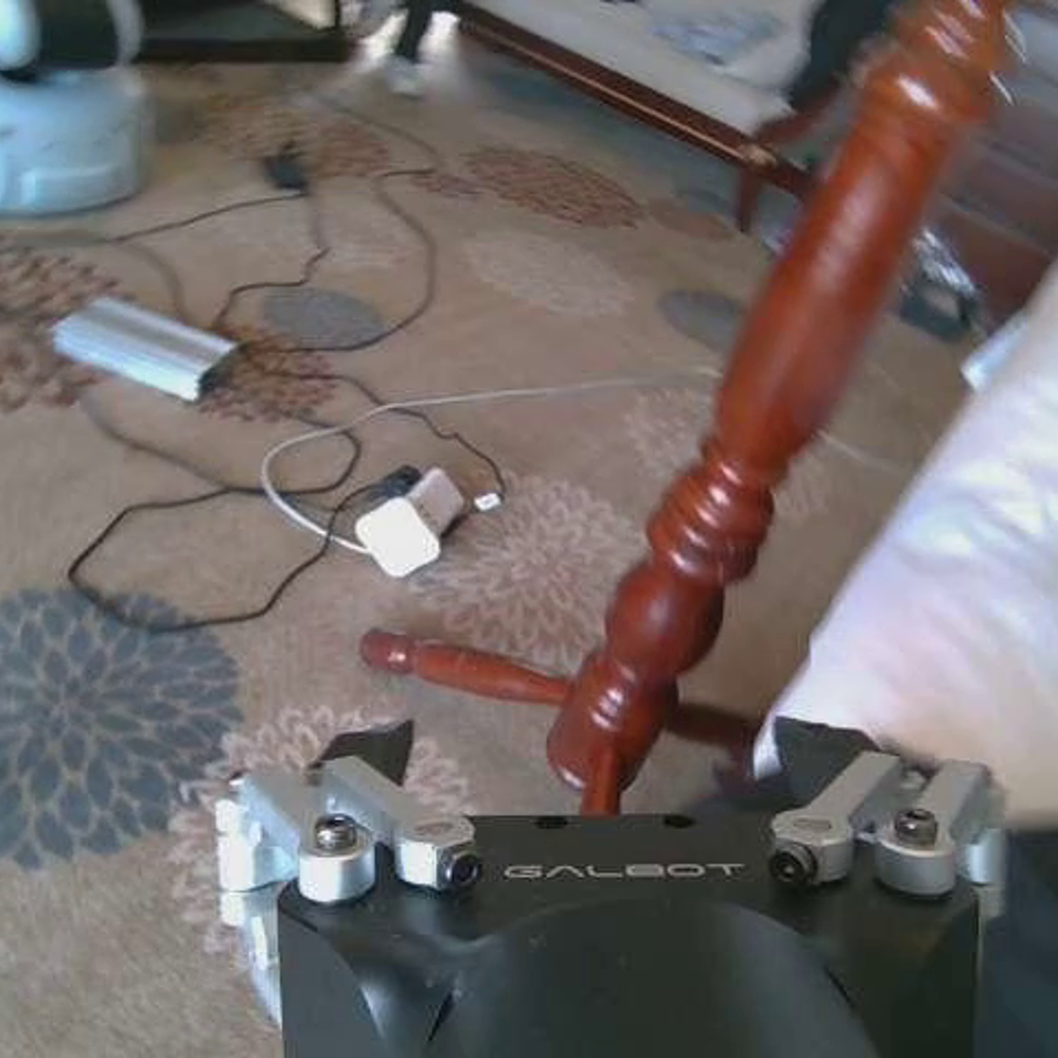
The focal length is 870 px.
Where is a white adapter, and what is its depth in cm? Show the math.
Location: (402, 530)
Edge pixels: (397, 499), (438, 557)
Span in the image = √((438 - 397)² + (557 - 499)²) = 71 px
Real span ≈ 9.8 cm
Distance = focal length · real span / span in the image = 870 · 9.8 / 71 = 120.1 cm
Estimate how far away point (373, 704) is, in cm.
107.5
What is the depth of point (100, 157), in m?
1.720
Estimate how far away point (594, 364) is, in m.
1.906
